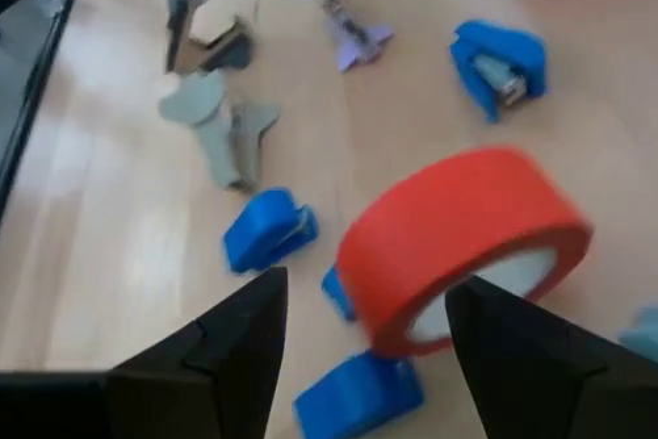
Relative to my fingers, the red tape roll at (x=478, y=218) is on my right.
